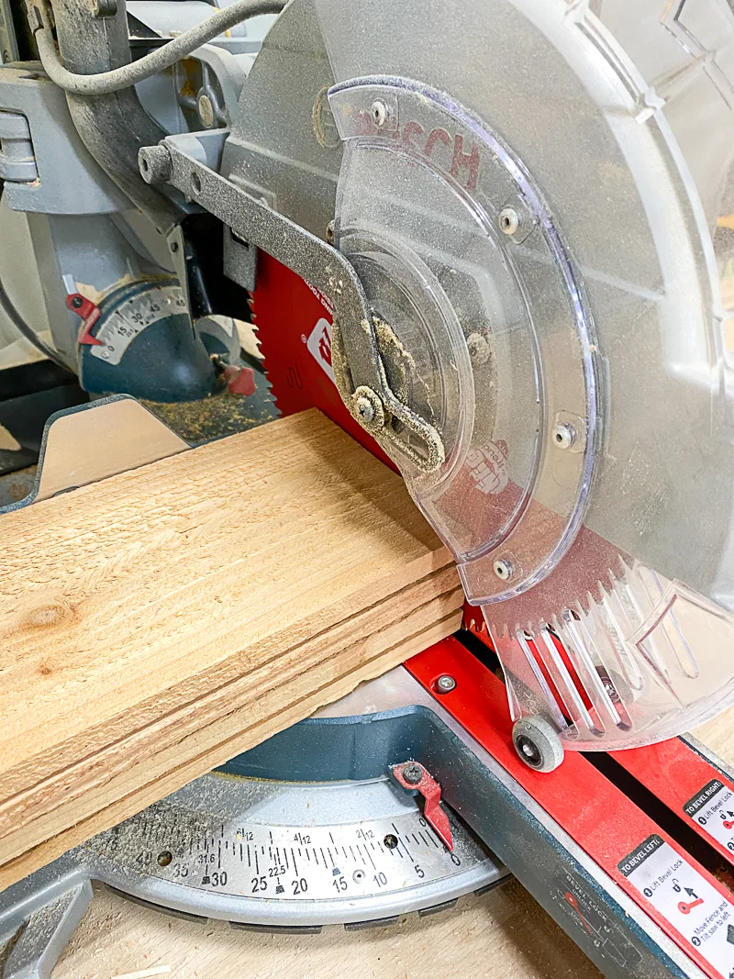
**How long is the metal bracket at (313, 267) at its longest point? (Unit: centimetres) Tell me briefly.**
20.5 centimetres or so.

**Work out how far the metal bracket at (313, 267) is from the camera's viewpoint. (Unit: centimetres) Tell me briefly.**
Depth: 51.6 centimetres.

